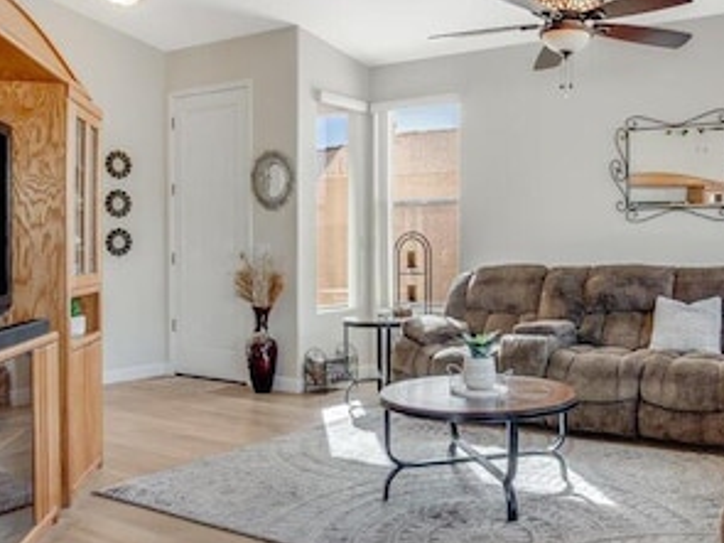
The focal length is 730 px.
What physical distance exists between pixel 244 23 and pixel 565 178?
2869 millimetres

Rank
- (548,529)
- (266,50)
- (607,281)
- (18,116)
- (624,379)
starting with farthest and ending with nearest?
1. (266,50)
2. (607,281)
3. (624,379)
4. (18,116)
5. (548,529)

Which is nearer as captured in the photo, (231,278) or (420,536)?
(420,536)

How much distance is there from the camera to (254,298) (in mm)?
6058

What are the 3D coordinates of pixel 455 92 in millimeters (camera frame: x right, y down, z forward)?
(821, -1542, 6158)

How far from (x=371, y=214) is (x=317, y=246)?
26.1 inches

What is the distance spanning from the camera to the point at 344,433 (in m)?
4.64

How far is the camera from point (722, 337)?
14.2 feet

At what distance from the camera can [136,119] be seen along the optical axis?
674 cm

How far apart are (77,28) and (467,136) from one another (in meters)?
3.23

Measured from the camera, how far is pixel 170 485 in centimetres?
382

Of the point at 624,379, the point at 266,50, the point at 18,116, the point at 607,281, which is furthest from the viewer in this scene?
the point at 266,50

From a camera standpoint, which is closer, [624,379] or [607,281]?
[624,379]

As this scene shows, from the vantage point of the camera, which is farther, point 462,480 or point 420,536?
point 462,480

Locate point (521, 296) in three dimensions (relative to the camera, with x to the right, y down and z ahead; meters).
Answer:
(1.21, 0.18, 5.33)

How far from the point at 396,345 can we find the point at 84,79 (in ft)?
11.1

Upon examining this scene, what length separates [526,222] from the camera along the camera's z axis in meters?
5.82

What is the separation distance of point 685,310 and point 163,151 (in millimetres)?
4780

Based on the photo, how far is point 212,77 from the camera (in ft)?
21.7

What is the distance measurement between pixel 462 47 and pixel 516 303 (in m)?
2.22

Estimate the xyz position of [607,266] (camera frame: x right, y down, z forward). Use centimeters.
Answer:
(178, -3, 503)

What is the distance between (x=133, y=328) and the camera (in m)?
6.78

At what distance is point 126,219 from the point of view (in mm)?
6715
